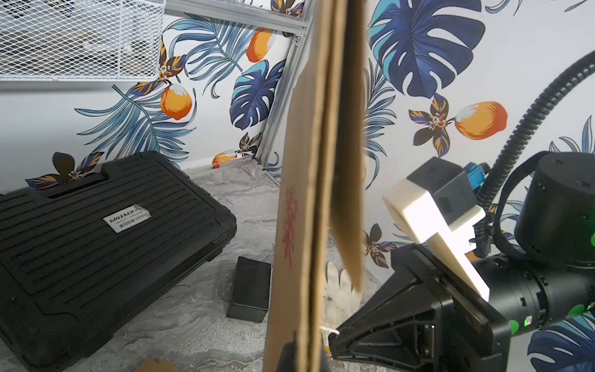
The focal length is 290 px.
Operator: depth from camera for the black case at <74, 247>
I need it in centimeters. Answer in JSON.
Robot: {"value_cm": 45.1}
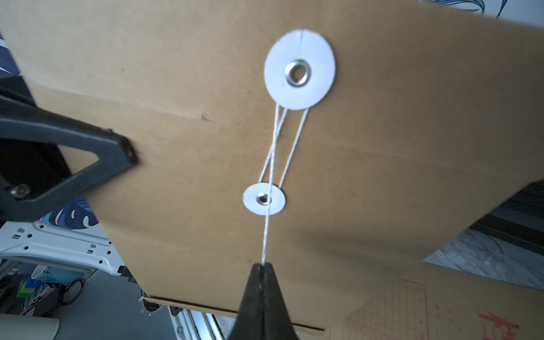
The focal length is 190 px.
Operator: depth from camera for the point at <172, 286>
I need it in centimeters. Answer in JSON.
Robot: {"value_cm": 23.9}
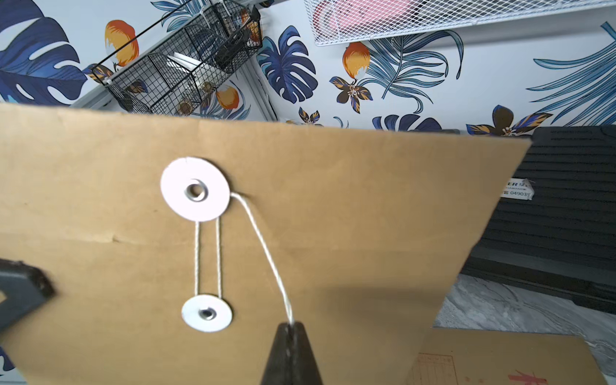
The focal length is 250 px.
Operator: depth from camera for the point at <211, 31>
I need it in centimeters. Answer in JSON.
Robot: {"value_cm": 67.2}
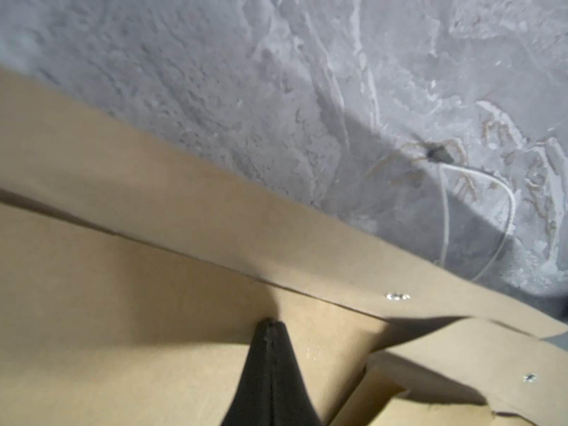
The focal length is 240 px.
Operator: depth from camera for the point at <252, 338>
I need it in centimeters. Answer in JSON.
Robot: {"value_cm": 8.6}
